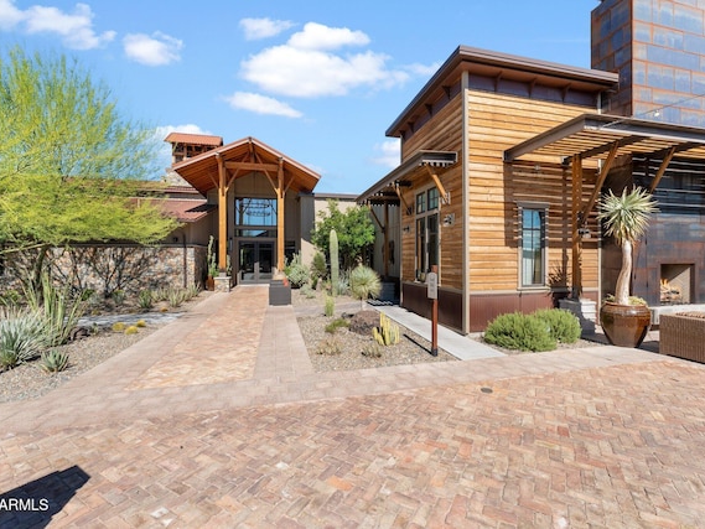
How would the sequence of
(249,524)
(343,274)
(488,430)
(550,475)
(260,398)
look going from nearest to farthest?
(249,524)
(550,475)
(488,430)
(260,398)
(343,274)

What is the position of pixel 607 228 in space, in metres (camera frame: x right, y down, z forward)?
(7.00, -0.99, 9.30)

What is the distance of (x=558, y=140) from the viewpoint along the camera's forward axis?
25.0 ft

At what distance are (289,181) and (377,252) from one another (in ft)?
24.8

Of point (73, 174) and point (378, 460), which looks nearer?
point (378, 460)

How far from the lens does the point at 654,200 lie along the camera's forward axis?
9.16m

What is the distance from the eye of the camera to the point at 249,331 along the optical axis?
31.1 feet

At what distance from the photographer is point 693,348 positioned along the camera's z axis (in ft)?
21.4

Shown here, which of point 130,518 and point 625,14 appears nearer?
point 130,518

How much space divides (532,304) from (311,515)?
826 cm

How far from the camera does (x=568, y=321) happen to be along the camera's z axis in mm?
7912

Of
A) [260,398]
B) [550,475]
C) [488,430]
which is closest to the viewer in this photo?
[550,475]

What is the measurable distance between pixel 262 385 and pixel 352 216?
15.2 m

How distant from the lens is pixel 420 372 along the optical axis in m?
5.97

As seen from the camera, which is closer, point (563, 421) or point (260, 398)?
point (563, 421)

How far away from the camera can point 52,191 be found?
26.1 feet

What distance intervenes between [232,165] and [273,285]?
9.57 metres

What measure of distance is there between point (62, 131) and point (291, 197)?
17422 millimetres

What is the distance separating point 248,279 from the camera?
23205mm

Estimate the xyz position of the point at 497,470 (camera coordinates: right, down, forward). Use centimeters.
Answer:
(137, 195, 322)

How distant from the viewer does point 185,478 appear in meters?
3.13

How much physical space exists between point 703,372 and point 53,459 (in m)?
9.48

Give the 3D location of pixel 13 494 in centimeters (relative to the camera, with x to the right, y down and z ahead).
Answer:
(-291, 197, 295)
